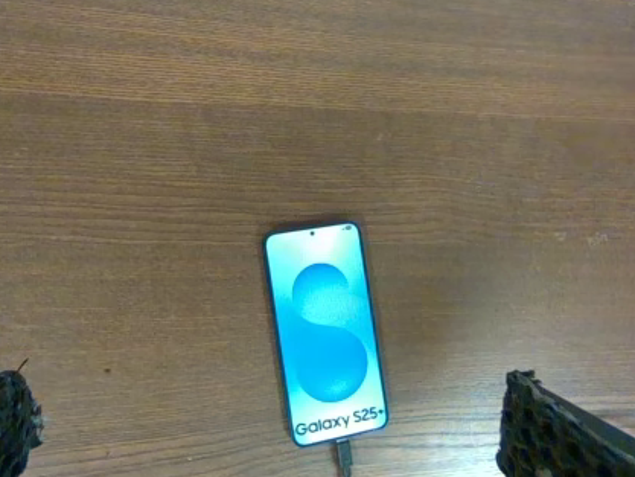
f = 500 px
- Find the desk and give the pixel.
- [93, 134]
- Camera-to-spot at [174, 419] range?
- 0.345 m
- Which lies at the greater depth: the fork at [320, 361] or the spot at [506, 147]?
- no fork visible
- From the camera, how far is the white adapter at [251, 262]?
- not in the image
